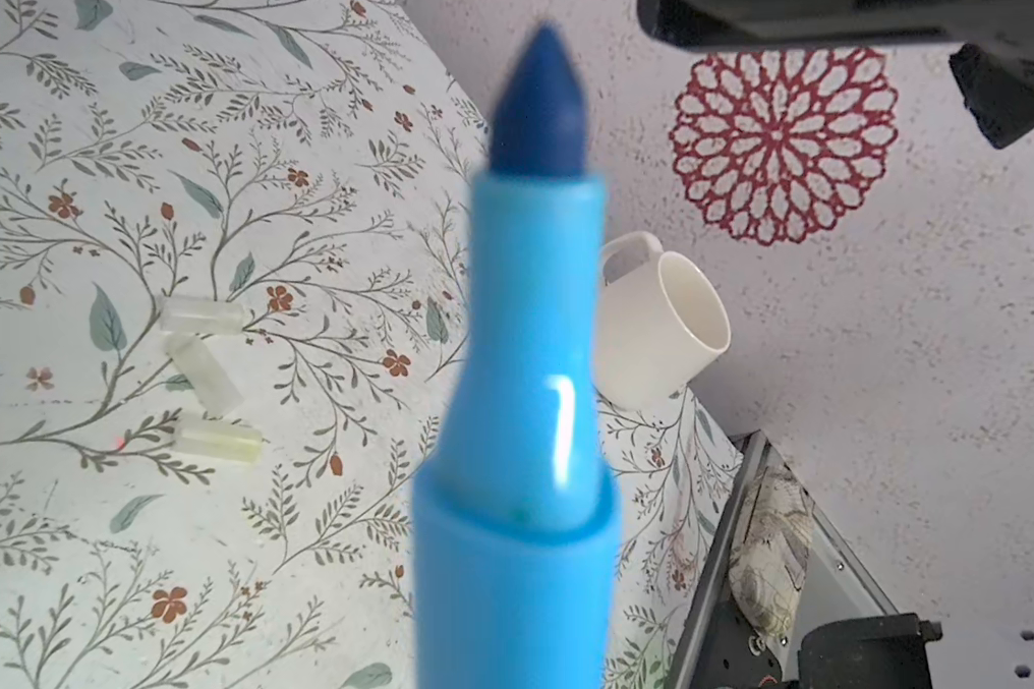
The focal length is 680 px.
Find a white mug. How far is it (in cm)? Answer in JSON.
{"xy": [662, 314], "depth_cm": 47.6}
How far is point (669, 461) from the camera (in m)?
0.537
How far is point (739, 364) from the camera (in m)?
0.654
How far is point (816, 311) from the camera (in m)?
0.601
